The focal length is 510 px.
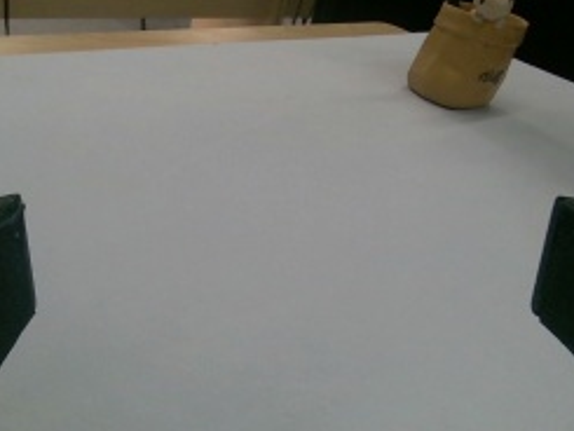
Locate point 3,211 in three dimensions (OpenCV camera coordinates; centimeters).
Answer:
(-4.7, -0.1, 7.9)

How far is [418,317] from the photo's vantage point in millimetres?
229

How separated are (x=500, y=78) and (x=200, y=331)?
0.383 meters

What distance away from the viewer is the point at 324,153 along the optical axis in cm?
33.5

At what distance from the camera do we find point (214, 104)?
360 millimetres

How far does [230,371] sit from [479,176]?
24.6 centimetres

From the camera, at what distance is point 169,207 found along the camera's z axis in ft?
0.816

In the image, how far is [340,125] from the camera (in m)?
0.379

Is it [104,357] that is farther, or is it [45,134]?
[45,134]

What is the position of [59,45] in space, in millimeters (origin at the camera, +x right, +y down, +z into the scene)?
(-210, -157, 444)

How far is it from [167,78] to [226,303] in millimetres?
230

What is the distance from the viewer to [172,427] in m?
0.159

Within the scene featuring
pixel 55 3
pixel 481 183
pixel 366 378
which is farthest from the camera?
pixel 55 3

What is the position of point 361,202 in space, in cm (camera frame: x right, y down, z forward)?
(4.2, -0.7, 29.7)

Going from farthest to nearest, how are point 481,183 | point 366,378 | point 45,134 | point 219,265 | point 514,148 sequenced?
point 514,148 > point 481,183 > point 45,134 > point 219,265 > point 366,378

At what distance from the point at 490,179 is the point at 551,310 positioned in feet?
0.931

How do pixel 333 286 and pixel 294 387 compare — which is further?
pixel 333 286

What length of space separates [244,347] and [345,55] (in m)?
0.398

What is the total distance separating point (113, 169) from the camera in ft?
0.862

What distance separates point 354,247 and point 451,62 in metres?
0.254

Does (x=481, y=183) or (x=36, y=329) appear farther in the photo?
(x=481, y=183)

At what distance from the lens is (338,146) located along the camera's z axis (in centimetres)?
34.9

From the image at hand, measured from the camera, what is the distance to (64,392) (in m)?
0.157
